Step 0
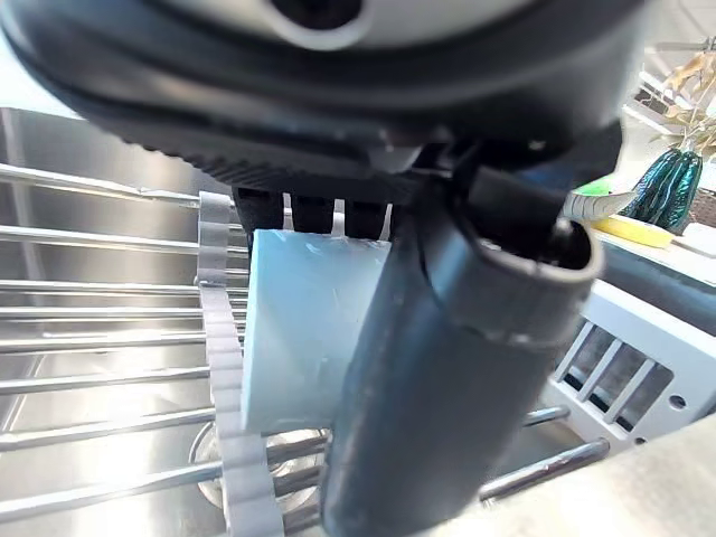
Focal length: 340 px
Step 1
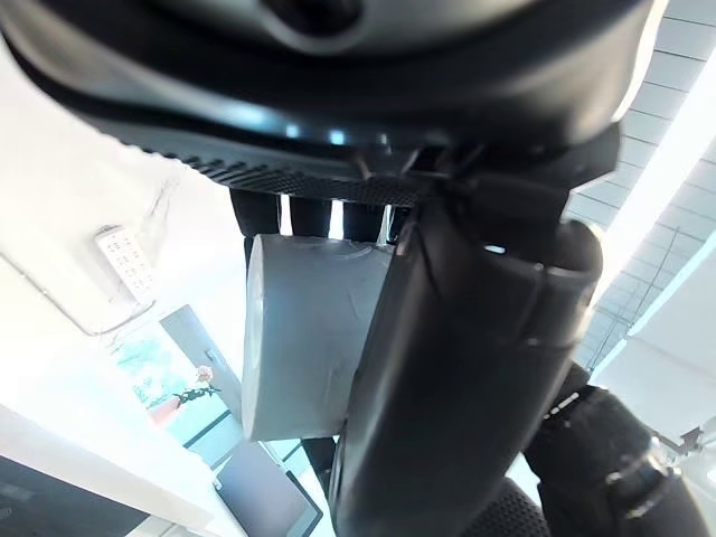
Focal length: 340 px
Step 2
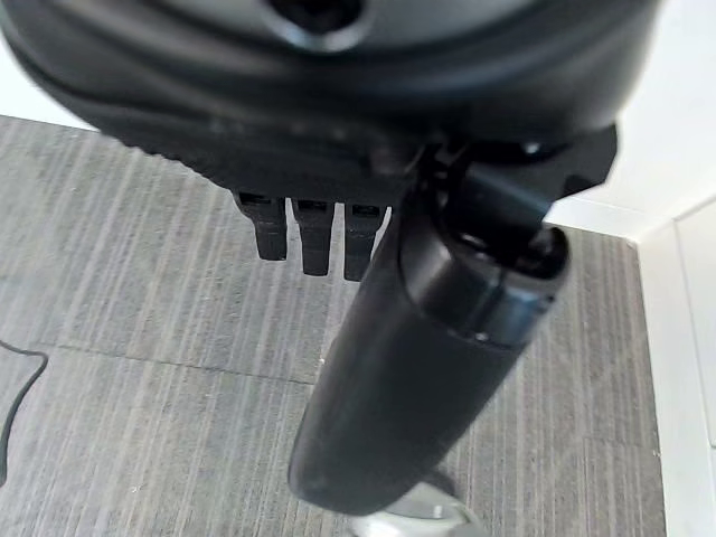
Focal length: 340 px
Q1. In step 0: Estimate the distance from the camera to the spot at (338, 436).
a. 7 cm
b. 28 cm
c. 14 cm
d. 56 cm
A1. a

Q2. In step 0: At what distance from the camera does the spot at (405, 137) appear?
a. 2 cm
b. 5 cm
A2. b

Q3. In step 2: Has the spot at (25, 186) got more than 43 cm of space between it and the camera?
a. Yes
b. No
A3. a

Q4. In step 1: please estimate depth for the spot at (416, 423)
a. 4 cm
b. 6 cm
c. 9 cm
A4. b

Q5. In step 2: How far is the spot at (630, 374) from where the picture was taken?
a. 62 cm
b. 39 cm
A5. a

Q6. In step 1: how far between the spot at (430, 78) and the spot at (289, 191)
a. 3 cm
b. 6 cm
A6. b

